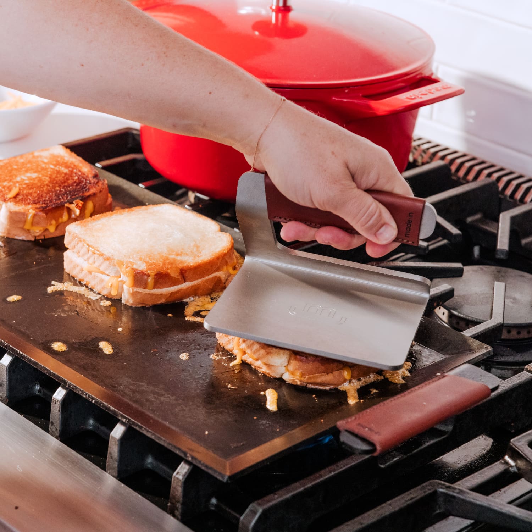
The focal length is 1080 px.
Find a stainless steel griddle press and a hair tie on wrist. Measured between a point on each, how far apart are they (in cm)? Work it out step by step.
Stainless steel griddle press: pixel (317, 294), depth ~ 76.3 cm
Hair tie on wrist: pixel (265, 128), depth ~ 70.7 cm
Offset across the image ~ 11.6 cm
Depth offset = 76.3 - 70.7 = 5.6 cm
Distance = sqrt(offset across the image**2 + depth offset**2) = sqrt(11.6**2 + 5.6**2) = 12.9 cm
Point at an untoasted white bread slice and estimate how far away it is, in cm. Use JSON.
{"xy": [149, 255], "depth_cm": 84.8}
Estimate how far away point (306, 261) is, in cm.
79.0
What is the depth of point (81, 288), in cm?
83.7
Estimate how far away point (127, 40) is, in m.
0.675
